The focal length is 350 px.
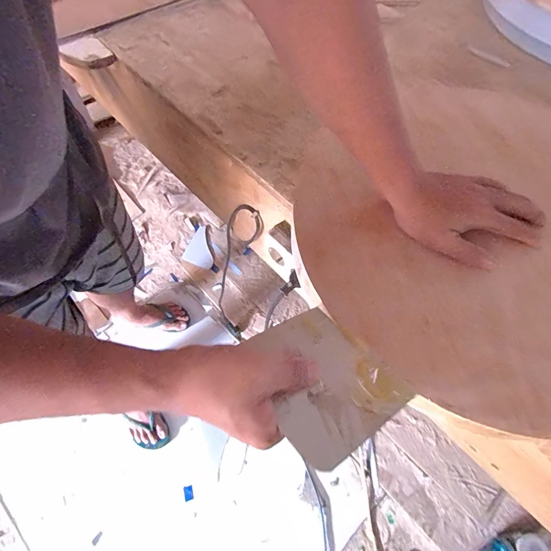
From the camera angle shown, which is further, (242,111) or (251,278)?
(251,278)

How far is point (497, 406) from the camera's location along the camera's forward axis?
0.331m

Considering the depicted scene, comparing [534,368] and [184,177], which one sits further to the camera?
[184,177]

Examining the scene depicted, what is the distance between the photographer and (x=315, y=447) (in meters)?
0.256

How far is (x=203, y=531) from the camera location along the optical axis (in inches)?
37.34

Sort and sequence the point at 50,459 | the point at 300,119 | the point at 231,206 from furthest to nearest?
the point at 50,459
the point at 231,206
the point at 300,119

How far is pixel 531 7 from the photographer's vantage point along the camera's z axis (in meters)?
0.587

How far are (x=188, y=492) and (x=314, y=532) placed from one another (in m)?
0.368

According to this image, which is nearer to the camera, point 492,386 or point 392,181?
point 492,386

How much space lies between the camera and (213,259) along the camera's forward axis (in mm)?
1334

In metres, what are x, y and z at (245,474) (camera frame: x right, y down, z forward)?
(-0.087, 0.581, 1.018)

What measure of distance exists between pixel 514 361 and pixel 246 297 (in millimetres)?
989

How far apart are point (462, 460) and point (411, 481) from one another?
16.2cm

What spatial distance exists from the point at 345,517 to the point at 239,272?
84.0 cm

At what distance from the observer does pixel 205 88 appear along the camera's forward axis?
616mm

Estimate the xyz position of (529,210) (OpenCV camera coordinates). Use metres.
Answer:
(0.304, -0.078, 0.416)

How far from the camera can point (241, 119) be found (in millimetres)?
579

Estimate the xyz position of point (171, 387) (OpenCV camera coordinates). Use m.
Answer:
(-0.076, 0.081, 0.253)

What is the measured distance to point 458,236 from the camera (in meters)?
0.398

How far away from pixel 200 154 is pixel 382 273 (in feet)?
1.335

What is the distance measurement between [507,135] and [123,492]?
4.075 feet

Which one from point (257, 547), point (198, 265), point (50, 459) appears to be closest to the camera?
point (257, 547)

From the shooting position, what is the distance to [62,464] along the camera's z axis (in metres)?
1.027
